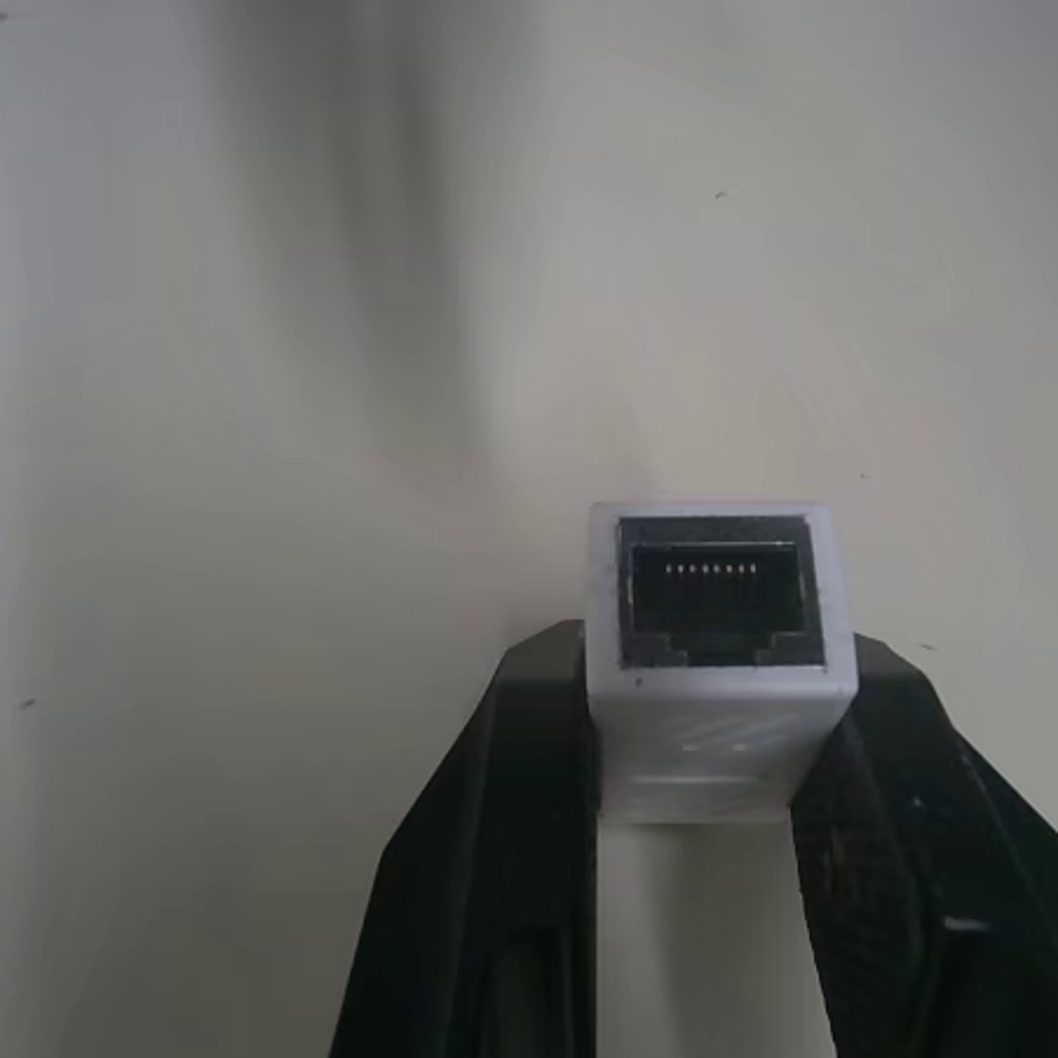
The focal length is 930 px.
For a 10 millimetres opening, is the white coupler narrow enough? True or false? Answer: False
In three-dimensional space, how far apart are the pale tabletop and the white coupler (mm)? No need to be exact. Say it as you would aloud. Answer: Sixty-seven millimetres
